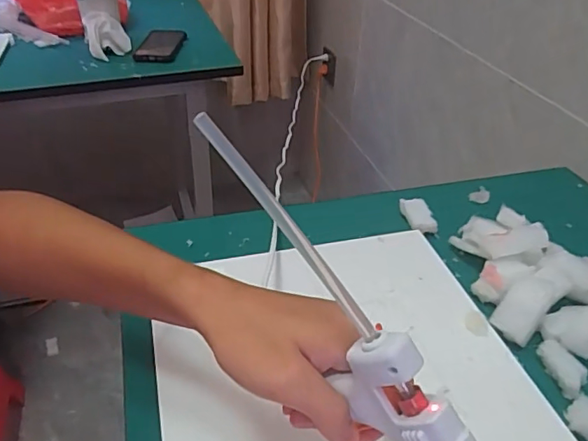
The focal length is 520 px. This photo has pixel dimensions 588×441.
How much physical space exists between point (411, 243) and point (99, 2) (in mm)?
805

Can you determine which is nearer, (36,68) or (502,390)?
(502,390)

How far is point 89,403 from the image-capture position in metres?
1.241

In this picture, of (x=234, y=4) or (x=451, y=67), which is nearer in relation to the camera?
(x=451, y=67)

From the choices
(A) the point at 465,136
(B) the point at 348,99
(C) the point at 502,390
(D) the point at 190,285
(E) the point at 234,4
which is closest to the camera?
(D) the point at 190,285

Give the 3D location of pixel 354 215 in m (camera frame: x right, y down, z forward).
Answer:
(0.073, -0.007, 0.640)

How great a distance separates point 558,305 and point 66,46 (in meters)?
0.989

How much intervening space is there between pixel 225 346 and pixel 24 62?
0.944 metres

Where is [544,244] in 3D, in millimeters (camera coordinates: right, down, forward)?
(242, 23, 517)

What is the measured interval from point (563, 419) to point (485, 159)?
60.0cm

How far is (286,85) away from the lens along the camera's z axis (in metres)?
1.648

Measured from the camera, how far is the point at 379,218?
634 mm

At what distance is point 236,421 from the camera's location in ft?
1.317

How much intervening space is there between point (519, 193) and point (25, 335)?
1258 millimetres

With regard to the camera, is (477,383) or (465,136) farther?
(465,136)

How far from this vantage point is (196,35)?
1.123 m

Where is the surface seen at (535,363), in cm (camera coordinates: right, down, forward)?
(21.2, 12.6, 47.1)

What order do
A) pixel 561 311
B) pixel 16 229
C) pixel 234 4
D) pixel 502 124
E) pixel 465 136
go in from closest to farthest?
pixel 16 229 < pixel 561 311 < pixel 502 124 < pixel 465 136 < pixel 234 4

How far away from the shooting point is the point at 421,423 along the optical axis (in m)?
0.247

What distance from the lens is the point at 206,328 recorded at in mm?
292

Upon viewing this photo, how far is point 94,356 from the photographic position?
4.405 feet

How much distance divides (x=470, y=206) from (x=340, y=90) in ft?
3.454

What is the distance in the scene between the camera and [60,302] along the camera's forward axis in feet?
4.728
